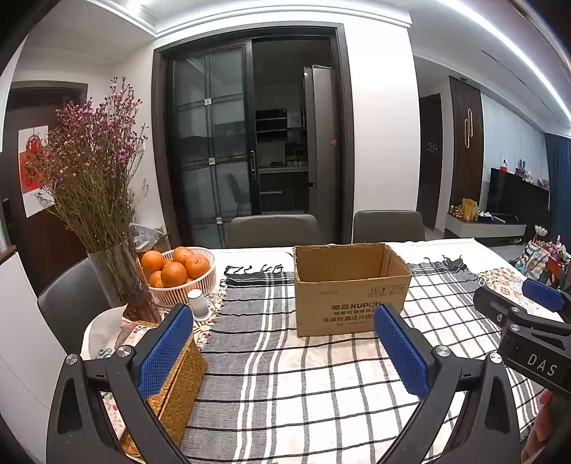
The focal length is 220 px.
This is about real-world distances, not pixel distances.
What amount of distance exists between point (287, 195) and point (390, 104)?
242.0cm

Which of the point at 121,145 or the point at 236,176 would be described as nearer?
the point at 121,145

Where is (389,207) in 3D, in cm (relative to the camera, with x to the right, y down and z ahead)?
(86.9, -28.3, 162.9)

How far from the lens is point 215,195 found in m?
1.734

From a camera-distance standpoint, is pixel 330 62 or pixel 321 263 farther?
pixel 330 62

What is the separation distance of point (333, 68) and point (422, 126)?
238.6 centimetres

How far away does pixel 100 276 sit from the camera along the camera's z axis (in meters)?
0.340

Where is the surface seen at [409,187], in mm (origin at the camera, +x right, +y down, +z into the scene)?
(1042, -455, 1547)

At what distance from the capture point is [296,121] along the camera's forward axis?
127.08 inches

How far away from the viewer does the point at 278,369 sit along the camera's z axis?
36.9 centimetres

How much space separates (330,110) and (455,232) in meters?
2.187

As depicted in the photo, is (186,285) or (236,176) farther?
(236,176)

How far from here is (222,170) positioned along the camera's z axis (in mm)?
1644

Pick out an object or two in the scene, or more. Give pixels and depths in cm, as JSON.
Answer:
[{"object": "small white cylinder", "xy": [199, 303], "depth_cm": 48.5}, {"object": "woven golden box", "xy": [178, 386], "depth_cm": 25.7}, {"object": "open brown cardboard box", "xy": [352, 289], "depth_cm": 38.3}]

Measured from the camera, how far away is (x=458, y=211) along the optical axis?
2178 mm

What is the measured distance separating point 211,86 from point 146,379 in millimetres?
1890

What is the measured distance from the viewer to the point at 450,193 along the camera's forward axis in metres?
2.281

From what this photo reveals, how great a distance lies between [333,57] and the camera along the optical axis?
1.228m
